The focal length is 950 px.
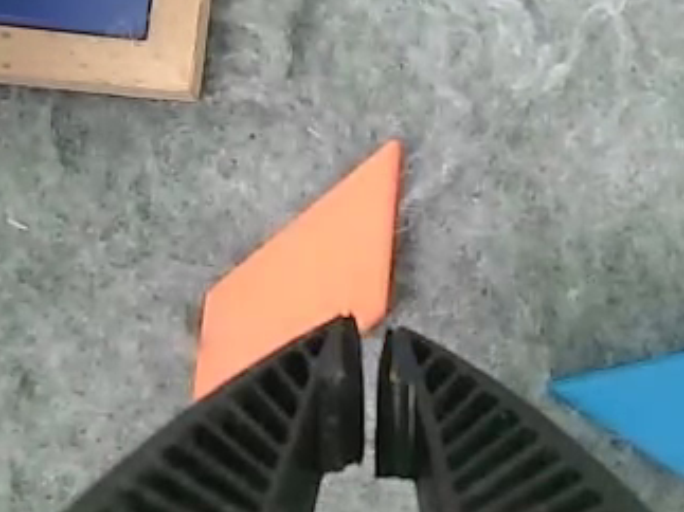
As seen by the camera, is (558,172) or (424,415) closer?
(424,415)

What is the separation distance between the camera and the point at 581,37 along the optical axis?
198 mm

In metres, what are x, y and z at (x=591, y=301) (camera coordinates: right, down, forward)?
(0.052, 0.010, 0.196)

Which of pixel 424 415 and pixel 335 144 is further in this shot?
pixel 335 144

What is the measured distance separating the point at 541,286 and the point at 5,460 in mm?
110

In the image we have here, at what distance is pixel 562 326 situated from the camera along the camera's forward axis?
0.640 feet

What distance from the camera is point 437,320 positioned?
0.195 meters

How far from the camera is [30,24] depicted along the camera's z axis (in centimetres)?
18.9

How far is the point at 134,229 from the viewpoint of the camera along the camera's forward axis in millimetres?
196

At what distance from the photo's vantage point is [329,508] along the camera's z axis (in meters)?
0.192

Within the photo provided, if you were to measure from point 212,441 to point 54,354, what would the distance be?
0.097m

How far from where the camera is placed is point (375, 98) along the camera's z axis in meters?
0.197

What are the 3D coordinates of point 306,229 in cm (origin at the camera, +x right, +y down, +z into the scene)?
(-0.7, -0.5, 18.7)

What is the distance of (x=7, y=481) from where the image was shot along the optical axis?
0.193 metres

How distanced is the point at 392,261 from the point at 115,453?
65 millimetres

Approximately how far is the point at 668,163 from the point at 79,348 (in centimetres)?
12.6

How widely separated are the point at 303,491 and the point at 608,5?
0.438 feet

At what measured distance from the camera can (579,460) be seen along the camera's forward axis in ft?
0.330

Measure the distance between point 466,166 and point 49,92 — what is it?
8.5cm

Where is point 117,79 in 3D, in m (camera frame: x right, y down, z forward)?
(-0.043, -0.034, 0.188)
